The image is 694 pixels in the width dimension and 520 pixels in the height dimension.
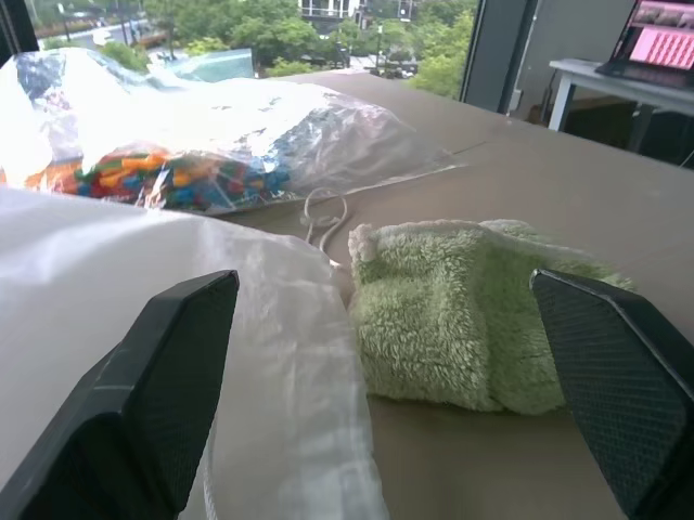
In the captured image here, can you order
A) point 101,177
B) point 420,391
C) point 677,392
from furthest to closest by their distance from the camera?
point 101,177 > point 420,391 > point 677,392

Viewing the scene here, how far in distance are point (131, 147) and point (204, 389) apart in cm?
27.5

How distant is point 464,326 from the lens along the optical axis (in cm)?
18.9

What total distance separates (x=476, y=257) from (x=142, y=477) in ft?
0.59

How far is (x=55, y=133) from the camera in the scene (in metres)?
0.30

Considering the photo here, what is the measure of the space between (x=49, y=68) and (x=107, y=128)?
97 mm

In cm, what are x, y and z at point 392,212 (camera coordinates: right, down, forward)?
(3.5, -3.8, 33.4)

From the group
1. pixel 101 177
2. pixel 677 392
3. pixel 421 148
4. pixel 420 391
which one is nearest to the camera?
pixel 677 392

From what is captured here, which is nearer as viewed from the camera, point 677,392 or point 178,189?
point 677,392

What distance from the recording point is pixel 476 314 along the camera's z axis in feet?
0.64

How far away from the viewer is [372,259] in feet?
0.71

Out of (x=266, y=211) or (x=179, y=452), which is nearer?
(x=179, y=452)

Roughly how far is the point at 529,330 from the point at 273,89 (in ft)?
1.19

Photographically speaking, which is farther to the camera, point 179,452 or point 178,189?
point 178,189

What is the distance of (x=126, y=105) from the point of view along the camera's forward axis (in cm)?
32.4

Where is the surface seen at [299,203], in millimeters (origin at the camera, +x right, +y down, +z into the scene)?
(-38, -47, 341)

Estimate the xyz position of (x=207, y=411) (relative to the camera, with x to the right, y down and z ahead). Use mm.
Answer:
(-26, 28, 80)

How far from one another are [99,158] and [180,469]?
283 millimetres

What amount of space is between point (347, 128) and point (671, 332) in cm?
38.8

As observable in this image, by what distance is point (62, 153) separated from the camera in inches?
11.42

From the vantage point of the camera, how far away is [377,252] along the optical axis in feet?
0.71

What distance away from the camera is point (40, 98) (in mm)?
322

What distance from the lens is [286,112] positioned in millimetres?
401
